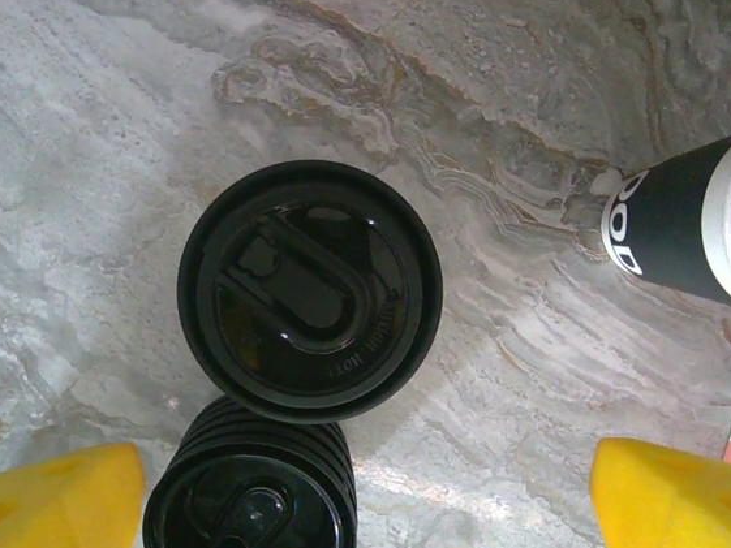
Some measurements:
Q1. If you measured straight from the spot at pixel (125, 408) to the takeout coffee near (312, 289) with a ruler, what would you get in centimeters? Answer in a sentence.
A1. The distance separating the spot at pixel (125, 408) and the takeout coffee near (312, 289) is roughly 18 cm.

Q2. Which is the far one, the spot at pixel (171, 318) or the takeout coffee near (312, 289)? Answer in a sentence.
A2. In terms of distance to the camera, between the spot at pixel (171, 318) and the takeout coffee near (312, 289) the larger belongs to the spot at pixel (171, 318).

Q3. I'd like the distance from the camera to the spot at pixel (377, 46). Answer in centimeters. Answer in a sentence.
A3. Seen from the camera, the spot at pixel (377, 46) lies at a depth of 28 cm.

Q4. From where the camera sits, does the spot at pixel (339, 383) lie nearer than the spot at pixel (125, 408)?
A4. Yes.

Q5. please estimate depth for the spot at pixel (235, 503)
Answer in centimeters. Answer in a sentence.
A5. Along the camera's viewing axis, the spot at pixel (235, 503) is 22 cm out.

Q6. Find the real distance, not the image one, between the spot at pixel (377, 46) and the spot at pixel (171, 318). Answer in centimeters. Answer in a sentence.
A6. Measured in 3D, the distance from the spot at pixel (377, 46) to the spot at pixel (171, 318) is 19 cm.

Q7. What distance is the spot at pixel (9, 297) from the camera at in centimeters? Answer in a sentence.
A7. The spot at pixel (9, 297) appears at a camera distance of 27 cm.

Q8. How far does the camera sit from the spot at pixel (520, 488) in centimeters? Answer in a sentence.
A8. Along the camera's viewing axis, the spot at pixel (520, 488) is 30 cm out.

